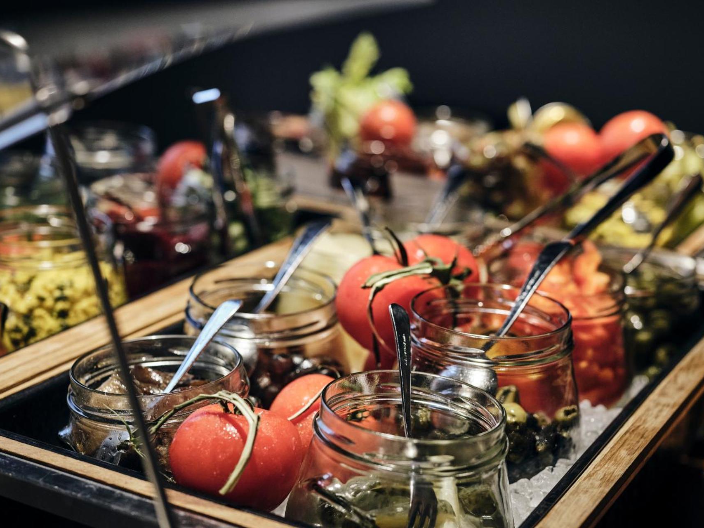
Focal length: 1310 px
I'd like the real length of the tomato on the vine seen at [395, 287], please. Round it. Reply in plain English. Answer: At its longest, the tomato on the vine seen at [395, 287] measures roughly 8 cm.
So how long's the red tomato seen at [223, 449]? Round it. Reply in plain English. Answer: The real-world length of the red tomato seen at [223, 449] comes to approximately 6 cm.
